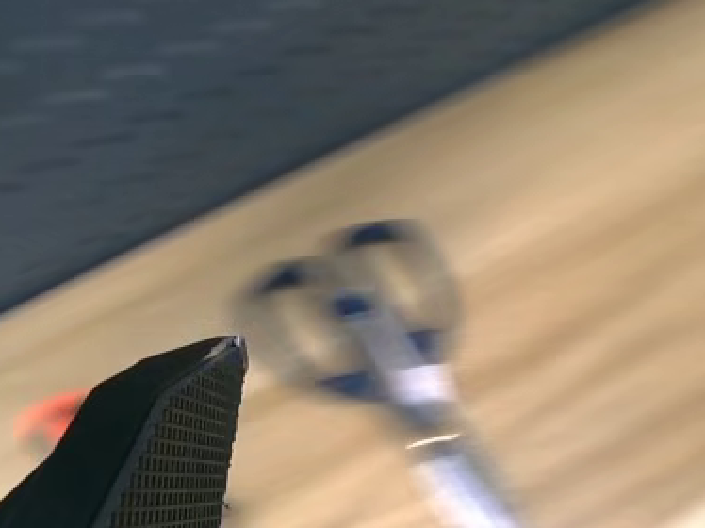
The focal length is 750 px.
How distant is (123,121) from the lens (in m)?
0.33

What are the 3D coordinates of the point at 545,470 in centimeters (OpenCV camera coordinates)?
(7.0, 7.6, 26.5)

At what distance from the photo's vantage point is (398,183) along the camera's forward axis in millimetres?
359

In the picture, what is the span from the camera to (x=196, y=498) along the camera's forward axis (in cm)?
8.7

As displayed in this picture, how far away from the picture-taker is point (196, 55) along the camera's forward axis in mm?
317

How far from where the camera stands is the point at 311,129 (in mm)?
369

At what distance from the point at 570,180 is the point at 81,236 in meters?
0.23

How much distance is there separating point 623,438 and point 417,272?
112 millimetres

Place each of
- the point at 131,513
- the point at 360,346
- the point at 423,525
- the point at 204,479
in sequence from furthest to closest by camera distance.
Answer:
the point at 360,346, the point at 423,525, the point at 204,479, the point at 131,513

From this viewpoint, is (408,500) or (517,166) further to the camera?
(517,166)

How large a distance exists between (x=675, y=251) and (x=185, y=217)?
230 millimetres

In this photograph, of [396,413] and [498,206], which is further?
[498,206]

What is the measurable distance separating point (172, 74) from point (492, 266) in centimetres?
15.6

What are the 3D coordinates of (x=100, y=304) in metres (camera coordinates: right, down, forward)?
(-0.113, 0.019, 0.353)

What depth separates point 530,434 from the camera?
0.27m

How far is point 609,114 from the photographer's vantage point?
0.36 meters

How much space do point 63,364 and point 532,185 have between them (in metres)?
0.22

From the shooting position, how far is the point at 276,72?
33.8 centimetres

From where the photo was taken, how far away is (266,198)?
371 mm

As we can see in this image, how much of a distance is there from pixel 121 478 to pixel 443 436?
0.22 m

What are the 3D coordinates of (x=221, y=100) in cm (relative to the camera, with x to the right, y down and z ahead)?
(-5.7, -7.1, 33.8)

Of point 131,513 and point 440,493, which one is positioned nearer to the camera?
point 131,513

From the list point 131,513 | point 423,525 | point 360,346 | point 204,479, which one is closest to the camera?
point 131,513
